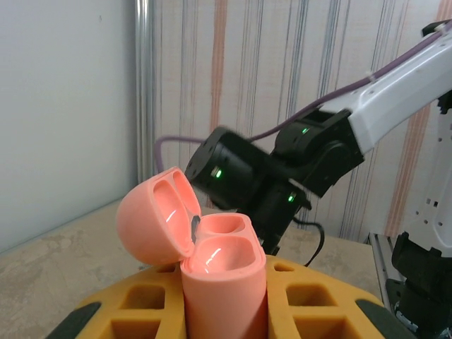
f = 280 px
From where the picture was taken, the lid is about 67 millimeters away.
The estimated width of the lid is 22 millimeters.
